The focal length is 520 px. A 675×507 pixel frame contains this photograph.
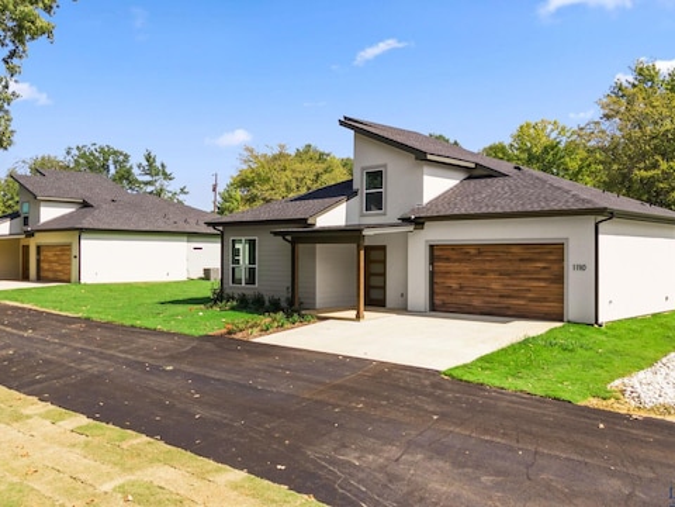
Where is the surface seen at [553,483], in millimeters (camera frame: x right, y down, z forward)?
(2094, 2238, 5126)

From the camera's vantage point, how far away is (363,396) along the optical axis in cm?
813

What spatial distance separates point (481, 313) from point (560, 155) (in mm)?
28028

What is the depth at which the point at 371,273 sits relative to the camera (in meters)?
18.4

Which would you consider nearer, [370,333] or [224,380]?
[224,380]

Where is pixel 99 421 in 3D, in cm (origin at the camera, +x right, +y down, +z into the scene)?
(-315, 222, 668)

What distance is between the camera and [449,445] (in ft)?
20.0

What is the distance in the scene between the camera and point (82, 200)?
107 feet

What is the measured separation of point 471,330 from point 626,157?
21.8m

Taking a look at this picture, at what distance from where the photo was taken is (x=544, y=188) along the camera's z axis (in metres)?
16.3

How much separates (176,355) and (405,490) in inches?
285

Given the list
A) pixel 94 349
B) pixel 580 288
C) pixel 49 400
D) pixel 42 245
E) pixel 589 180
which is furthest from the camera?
pixel 589 180

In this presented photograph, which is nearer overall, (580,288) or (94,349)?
(94,349)

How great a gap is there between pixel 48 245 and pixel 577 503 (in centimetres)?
3269

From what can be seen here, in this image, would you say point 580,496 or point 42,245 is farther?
point 42,245

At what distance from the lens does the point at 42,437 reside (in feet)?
19.8

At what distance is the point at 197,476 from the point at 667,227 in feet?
59.3

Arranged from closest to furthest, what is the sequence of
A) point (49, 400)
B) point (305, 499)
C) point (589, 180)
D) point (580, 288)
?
point (305, 499) → point (49, 400) → point (580, 288) → point (589, 180)

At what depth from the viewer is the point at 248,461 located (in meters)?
5.53

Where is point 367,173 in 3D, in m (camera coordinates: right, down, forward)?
(1.06, -2.85, 18.57)

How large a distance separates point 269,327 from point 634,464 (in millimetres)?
9996

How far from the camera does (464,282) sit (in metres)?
15.9

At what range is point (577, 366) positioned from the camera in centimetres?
997
